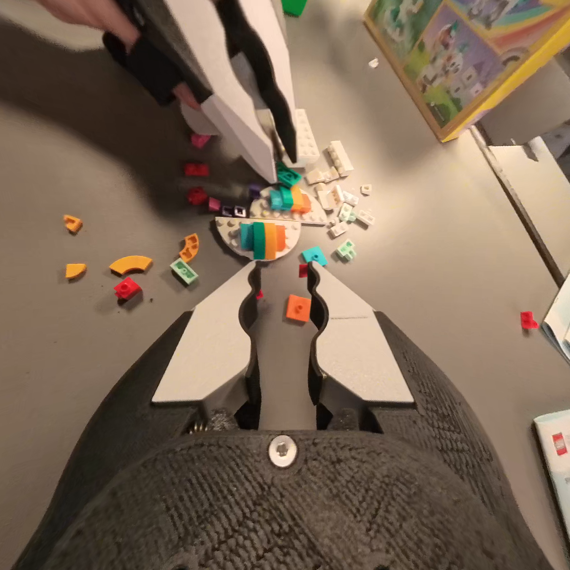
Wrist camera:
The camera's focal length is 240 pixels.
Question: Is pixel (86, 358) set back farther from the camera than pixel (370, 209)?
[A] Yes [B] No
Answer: B

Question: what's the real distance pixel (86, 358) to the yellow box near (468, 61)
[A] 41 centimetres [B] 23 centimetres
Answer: A

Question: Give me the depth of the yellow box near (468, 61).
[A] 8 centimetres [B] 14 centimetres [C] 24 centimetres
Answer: C

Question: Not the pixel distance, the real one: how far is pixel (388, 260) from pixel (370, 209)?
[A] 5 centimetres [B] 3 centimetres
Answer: A

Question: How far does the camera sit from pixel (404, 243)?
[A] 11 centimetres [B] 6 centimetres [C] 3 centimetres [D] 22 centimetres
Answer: D

